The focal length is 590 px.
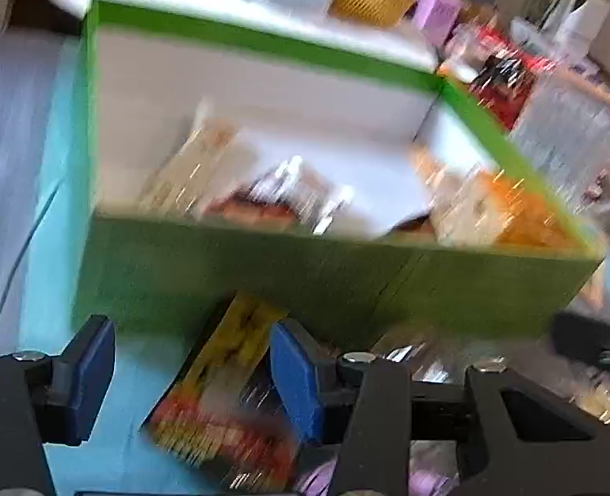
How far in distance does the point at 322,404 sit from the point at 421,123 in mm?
399

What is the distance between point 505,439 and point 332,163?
13.47 inches

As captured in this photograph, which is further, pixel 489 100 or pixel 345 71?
pixel 489 100

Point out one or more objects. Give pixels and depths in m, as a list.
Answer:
- green box (332,276): 0.240 m
- red-and-yellow snack packet (225,399): 0.223 m

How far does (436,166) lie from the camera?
361mm

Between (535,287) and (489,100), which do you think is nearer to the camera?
(535,287)

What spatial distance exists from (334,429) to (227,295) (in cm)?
13.3

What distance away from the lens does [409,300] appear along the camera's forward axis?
26.8 cm

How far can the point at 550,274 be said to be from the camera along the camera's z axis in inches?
11.50

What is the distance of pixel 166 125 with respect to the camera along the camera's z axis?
368 millimetres

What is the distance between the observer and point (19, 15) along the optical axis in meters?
0.758

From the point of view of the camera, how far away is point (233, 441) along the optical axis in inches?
8.30

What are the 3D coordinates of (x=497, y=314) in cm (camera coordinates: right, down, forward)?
(10.3, 3.6, 30.4)

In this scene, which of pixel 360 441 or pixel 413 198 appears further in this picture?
pixel 413 198

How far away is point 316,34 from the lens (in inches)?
34.89

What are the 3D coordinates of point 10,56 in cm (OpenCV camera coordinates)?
(-20.2, -13.3, 36.1)

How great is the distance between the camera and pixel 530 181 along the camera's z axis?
36.8 centimetres

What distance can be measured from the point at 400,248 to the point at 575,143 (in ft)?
0.845
